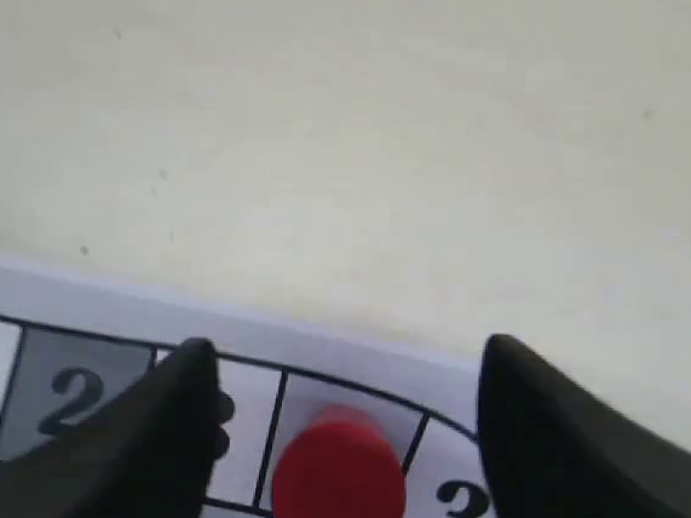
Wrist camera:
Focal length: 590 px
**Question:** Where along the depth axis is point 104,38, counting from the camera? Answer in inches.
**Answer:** About 8.6 in.

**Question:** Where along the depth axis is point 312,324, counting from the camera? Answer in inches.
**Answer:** About 8.2 in.

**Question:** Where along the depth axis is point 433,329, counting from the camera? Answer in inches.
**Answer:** About 8.2 in.

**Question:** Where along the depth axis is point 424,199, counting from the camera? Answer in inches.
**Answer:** About 8.4 in.

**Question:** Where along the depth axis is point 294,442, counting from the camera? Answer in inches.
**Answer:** About 6.0 in.

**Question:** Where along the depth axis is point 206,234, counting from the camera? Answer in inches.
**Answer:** About 8.3 in.

